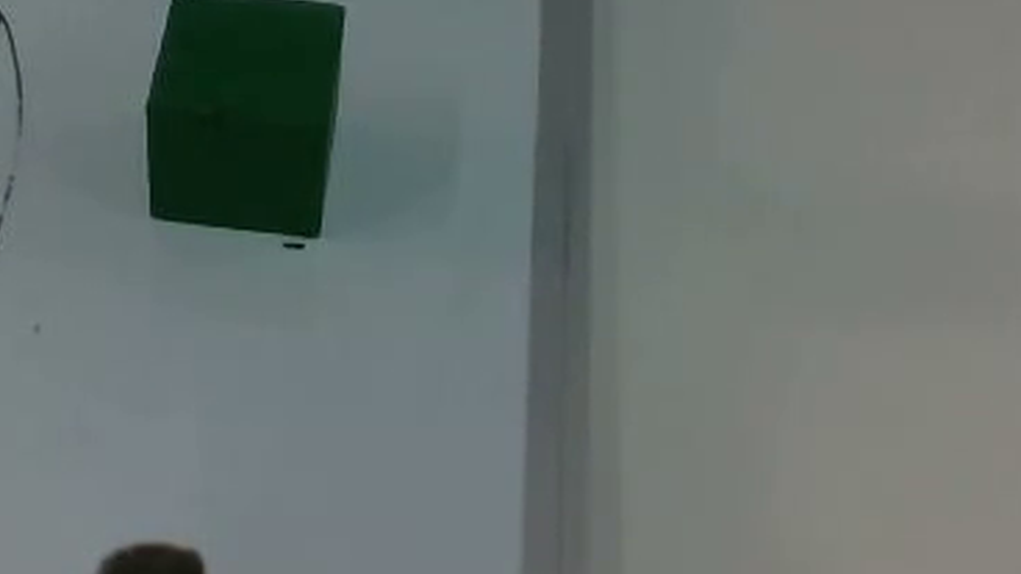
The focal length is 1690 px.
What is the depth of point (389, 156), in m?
0.50
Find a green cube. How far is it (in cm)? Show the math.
Location: (248, 109)
Endpoints: (147, 100), (335, 122)
Apparent span = sqrt((335 - 147)**2 + (122 - 100)**2) = 189 px
Physical span ~ 5.0 cm
Distance = focal length * physical span / apparent span = 1690 * 5.0 / 189 = 44.7 cm
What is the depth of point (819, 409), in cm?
44.6
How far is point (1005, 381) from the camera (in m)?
0.45
